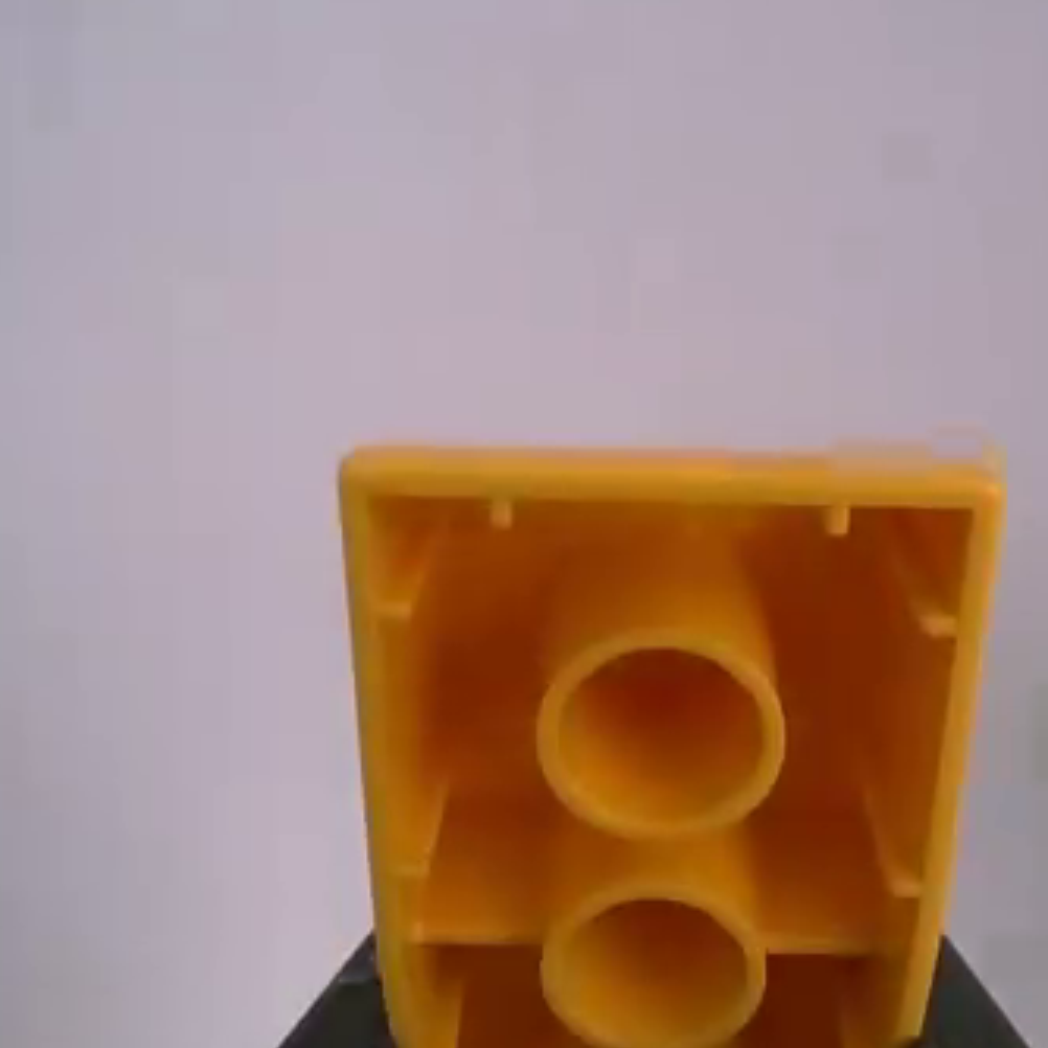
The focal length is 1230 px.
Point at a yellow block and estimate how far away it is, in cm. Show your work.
Pixel: (660, 864)
Edges: (371, 866), (949, 866)
Apparent size = 949 - 371 = 578 px
Physical size: about 3.4 cm
Distance from the camera = focal length * physical size / apparent size = 1230 * 3.4 / 578 = 7.2 cm
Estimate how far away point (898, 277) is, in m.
0.389
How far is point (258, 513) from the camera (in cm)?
27.0
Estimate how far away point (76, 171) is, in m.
0.275
